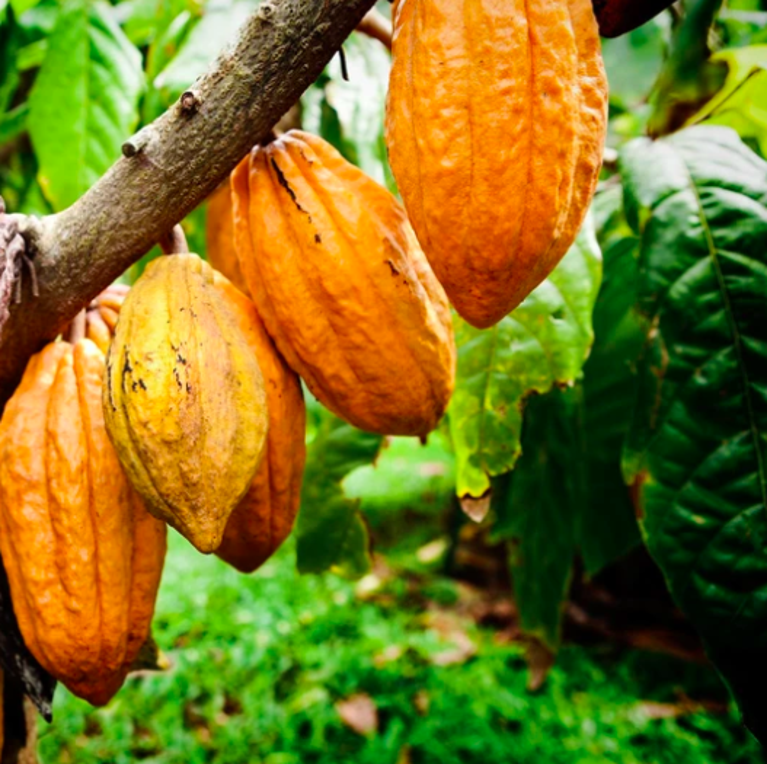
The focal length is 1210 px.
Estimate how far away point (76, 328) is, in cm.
65.3
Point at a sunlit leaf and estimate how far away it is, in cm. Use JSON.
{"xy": [521, 364], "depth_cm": 74.5}
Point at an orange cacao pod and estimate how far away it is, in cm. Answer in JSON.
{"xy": [342, 285], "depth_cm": 61.3}
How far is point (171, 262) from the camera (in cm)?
61.8
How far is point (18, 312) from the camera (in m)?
0.63
